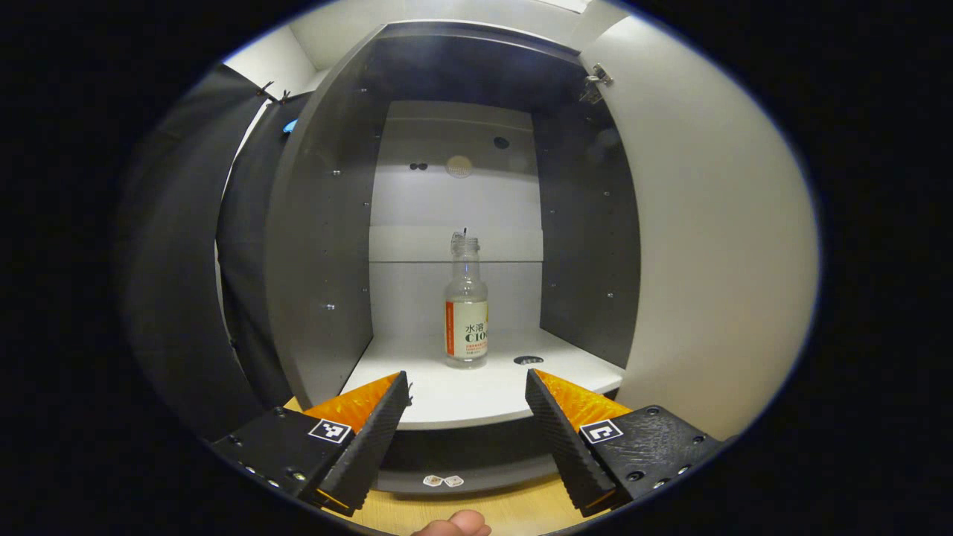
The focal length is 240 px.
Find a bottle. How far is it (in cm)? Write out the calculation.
Position in the image: (464, 292)
Endpoints: (444, 297), (487, 297)
Size in the image = 487 - 444 = 43 px
Physical size ≈ 5.3 cm
Distance from the camera = focal length * physical size / size in the image = 240 * 5.3 / 43 = 29.6 cm
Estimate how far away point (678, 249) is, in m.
0.17
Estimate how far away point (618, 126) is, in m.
0.22
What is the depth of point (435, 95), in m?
0.40
